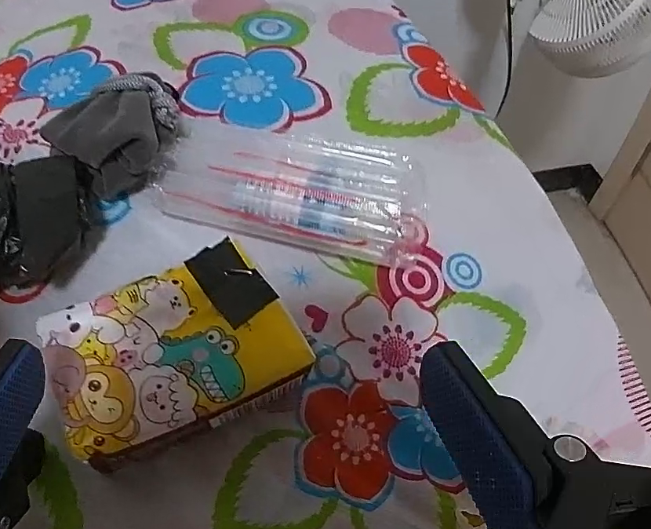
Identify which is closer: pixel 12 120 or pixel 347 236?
pixel 347 236

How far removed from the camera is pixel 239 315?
14.2 cm

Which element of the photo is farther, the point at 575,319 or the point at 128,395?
the point at 575,319

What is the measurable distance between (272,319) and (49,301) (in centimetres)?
9.0

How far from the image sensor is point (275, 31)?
0.28 metres

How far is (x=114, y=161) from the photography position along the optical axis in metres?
0.17

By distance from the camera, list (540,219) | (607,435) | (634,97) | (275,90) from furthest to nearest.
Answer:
(634,97) > (275,90) > (540,219) > (607,435)

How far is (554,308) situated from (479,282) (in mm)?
35

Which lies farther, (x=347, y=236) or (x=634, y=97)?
(x=634, y=97)

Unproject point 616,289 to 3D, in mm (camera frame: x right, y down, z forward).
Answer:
(776, 85, 1110)

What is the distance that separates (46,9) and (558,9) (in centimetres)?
60.0

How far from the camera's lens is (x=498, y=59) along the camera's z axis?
659mm

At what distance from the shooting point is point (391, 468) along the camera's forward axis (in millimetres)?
144

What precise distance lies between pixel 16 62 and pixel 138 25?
89 mm

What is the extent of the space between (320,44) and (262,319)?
0.663 ft

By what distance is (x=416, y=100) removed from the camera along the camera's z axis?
9.85 inches

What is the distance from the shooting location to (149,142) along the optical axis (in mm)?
172

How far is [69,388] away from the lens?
12.2 cm

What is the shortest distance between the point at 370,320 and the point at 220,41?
0.20 m

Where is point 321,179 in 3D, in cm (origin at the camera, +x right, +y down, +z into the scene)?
(-0.1, -3.2, 18.0)

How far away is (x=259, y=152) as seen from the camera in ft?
0.60

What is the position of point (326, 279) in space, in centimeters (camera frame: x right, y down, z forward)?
(0.1, 0.6, 18.2)

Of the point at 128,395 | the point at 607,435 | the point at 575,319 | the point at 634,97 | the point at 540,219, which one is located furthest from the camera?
the point at 634,97
